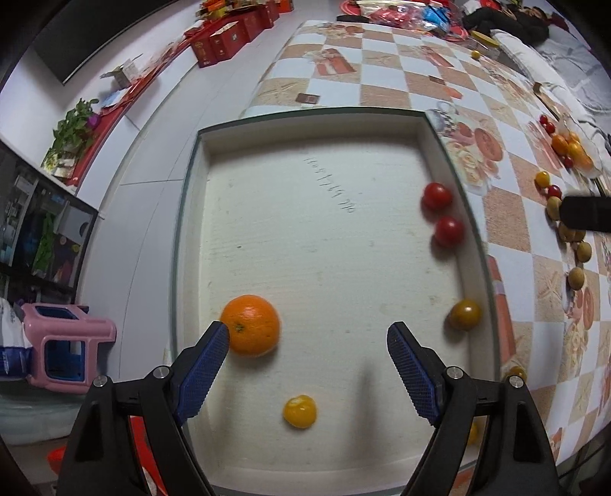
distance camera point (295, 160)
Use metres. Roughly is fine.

0.19

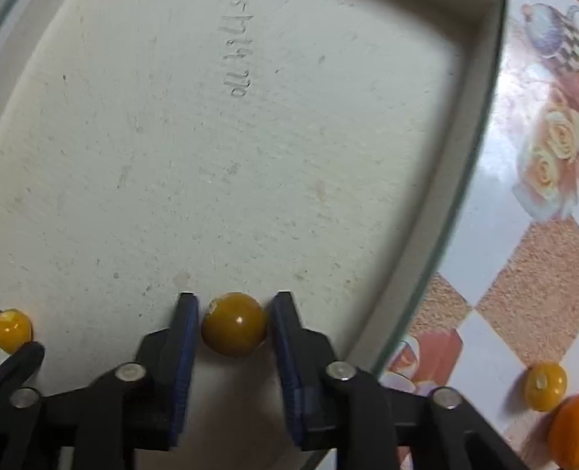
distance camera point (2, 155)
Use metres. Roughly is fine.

0.14

